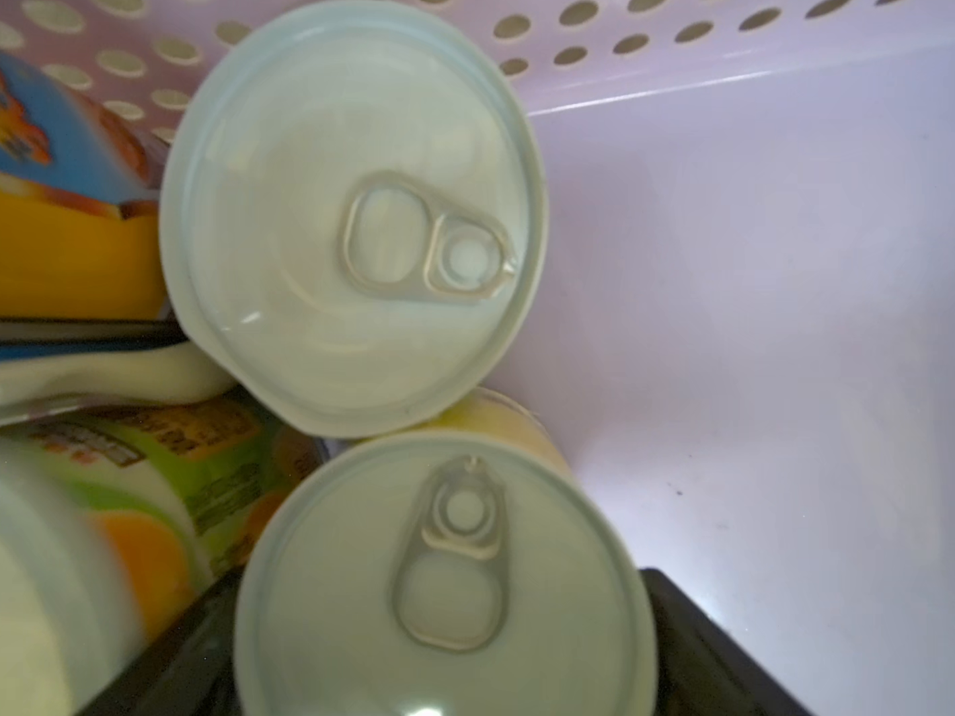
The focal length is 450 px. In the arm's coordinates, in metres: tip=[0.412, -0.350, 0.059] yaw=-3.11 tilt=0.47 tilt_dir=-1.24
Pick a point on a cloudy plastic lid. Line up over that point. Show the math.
Cloudy plastic lid: pixel (353, 225)
Where the gripper would land: (435, 593)
Gap right in the picture ≈ -0.013 m
Gap up in the picture ≈ 0.070 m
Picture right, in the arm's axes = (cos(yaw), sin(yaw)) = (cos(-3.11), sin(-3.11)) = (-1.000, -0.032)
Picture up, in the arm's axes = (-sin(yaw), cos(yaw)) = (0.032, -1.000)
Move = gap right * picture right + gap up * picture up = -0.013 * (-1.000, -0.032) + 0.070 * (0.032, -1.000) = (0.015, -0.070) m
New position = tip + move = (0.412, -0.350) + (0.015, -0.070) = (0.427, -0.420) m
Length of the move = sqrt(0.015^2 + (-0.070)^2) = 0.072 m
Lined up to begin with (within 0.02 m)? 0.072 >= 0.02, so no
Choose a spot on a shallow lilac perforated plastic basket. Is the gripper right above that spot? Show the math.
Shallow lilac perforated plastic basket: pixel (788, 362)
Where the gripper would land: (435, 593)
Gap right in the picture ≈ 0.094 m
Gap up in the picture ≈ 0.042 m
Picture right, in the arm's axes = (cos(yaw), sin(yaw)) = (cos(-3.11), sin(-3.11)) = (-1.000, -0.032)
Picture up, in the arm's axes = (-sin(yaw), cos(yaw)) = (0.032, -1.000)
Move = gap right * picture right + gap up * picture up = 0.094 * (-1.000, -0.032) + 0.042 * (0.032, -1.000) = (-0.093, -0.045) m
New position = tip + move = (0.412, -0.350) + (-0.093, -0.045) = (0.319, -0.395) m
Length of the move = sqrt((-0.093)^2 + (-0.045)^2) = 0.103 m
Lined up (within 0.02 m)? 0.103 >= 0.02, so no
